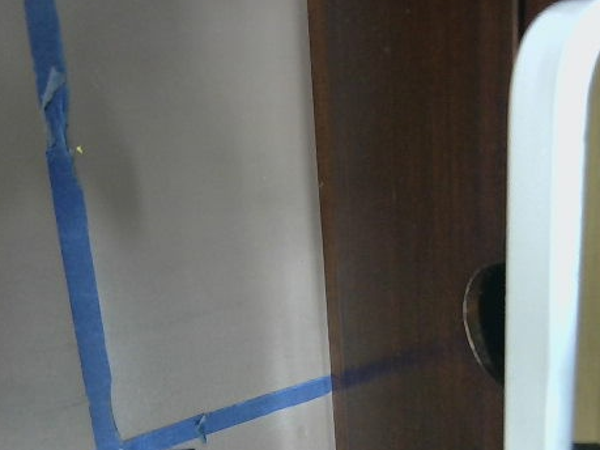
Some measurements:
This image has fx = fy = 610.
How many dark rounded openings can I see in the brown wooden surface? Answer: Just one
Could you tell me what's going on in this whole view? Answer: It's a close view of a pale grey surface marked with blue tape, beside a dark brown wooden piece. The wood has a dark rounded opening, and a smooth white object with a rounded edge runs up the right side.
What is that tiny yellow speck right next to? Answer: The yellow speck is right next to a strip of blue tape.
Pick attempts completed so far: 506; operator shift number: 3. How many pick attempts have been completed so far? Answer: 506 pick attempts
The spot at pixel (246, 4) or the spot seen at (552, 279): which one is farther away from the camera? Answer: spot at pixel (246, 4)
How far does the spot at pixel (552, 118) lie from the point of view of this shot? In cm, please. Answer: 10.8
Give me the direct distance from the spot at pixel (283, 389) to the spot at pixel (535, 321). In cm, please. Answer: 17.6
